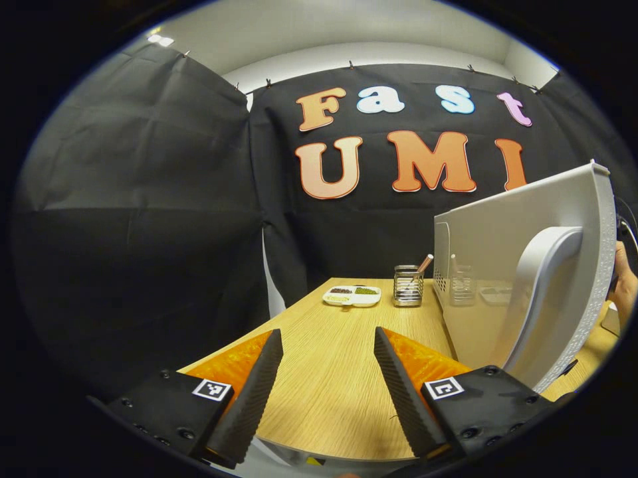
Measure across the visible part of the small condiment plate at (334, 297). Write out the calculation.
True span ≈ 16.9 cm
Opposite edges: (322, 296), (381, 296)
Apparent span = 381 - 322 = 59 px
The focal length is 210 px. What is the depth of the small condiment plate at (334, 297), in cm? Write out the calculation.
Depth = focal length · true span / apparent span = 210 · 16.9 / 59 = 60.2 cm
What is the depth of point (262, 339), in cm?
12.6
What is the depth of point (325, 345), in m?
0.34
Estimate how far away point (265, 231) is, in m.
1.03
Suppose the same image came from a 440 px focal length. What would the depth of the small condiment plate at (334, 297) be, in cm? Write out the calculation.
Depth = focal length · true span / apparent span = 440 · 16.9 / 59 = 126.0 cm
